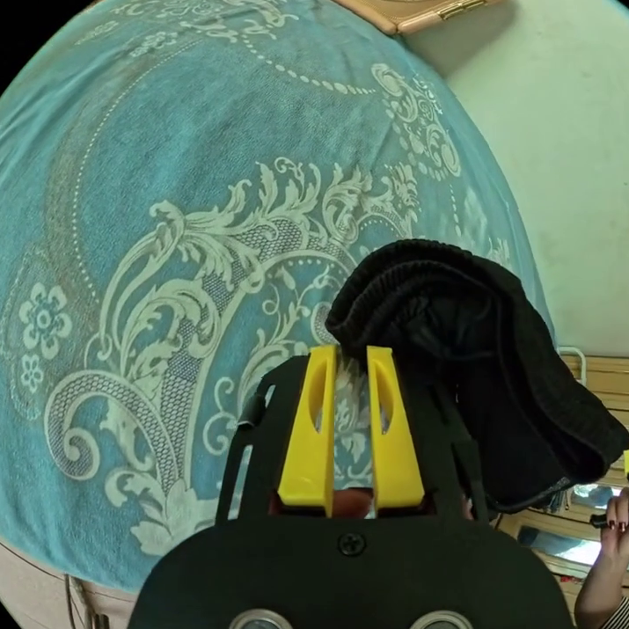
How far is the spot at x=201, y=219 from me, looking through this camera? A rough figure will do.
13 cm
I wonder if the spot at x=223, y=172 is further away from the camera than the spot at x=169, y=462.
Yes
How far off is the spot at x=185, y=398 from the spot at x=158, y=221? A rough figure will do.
9 cm
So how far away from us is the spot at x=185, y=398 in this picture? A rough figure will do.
12 cm
